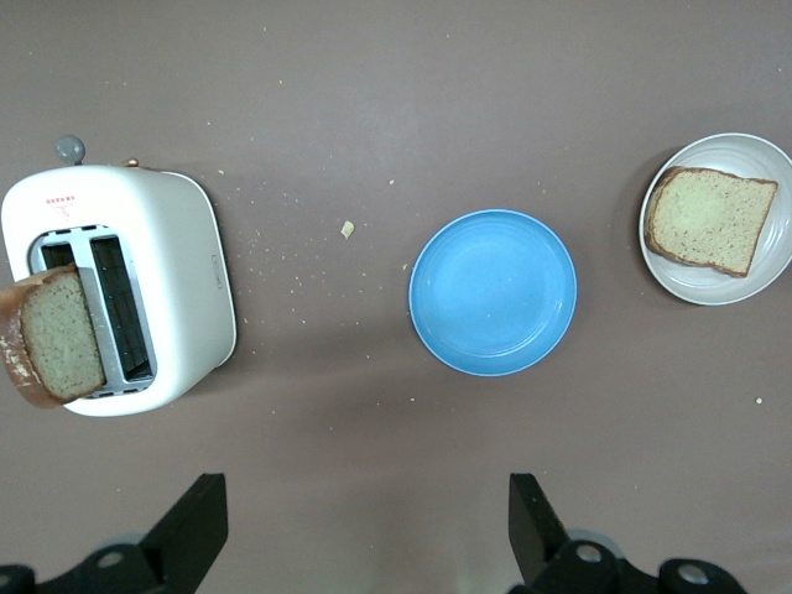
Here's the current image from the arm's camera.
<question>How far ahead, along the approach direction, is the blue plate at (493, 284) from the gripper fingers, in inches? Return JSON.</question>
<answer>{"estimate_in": 16.5}</answer>
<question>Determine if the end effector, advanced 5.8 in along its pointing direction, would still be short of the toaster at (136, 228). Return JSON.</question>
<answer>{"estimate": true}</answer>
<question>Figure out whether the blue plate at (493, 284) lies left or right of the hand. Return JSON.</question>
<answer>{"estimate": "right"}</answer>
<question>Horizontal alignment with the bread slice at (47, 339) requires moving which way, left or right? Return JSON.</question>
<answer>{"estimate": "left"}</answer>
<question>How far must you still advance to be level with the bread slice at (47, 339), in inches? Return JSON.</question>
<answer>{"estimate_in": 8.1}</answer>
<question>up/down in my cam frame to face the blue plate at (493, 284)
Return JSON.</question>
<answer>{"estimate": "up"}</answer>
